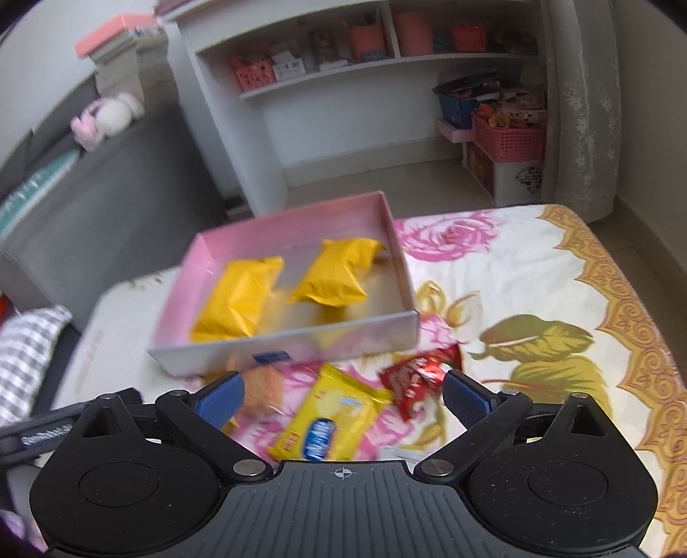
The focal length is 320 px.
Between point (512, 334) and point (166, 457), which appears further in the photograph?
point (512, 334)

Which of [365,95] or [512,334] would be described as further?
[365,95]

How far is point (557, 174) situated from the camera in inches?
25.06

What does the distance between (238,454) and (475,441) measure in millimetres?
53

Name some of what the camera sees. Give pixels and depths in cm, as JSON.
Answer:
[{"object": "yellow biscuit pack", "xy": [332, 423], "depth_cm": 21.3}, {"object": "orange pack", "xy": [264, 388], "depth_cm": 24.5}, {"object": "grey sofa", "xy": [85, 185], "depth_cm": 48.6}, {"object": "pink box", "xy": [296, 218], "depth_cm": 38.7}, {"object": "red wrapper", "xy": [418, 376], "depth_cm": 21.2}]

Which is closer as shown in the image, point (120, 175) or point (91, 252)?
point (91, 252)

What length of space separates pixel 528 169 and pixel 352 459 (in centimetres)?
90.3

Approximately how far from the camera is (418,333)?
9.96 inches

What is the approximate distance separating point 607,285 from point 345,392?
0.943 ft

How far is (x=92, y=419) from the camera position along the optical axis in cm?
6.3

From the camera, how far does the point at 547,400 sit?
0.666 feet

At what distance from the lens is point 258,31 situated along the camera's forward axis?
0.734 m

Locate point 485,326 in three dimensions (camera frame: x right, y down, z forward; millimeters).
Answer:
(124, 26, 263)

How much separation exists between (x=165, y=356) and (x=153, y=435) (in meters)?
0.222

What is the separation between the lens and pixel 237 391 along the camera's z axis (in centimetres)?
11.6

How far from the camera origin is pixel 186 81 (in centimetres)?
81.8

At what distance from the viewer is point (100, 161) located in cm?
52.3

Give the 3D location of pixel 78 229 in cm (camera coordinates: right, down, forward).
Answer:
(-54.2, -13.7, 47.6)
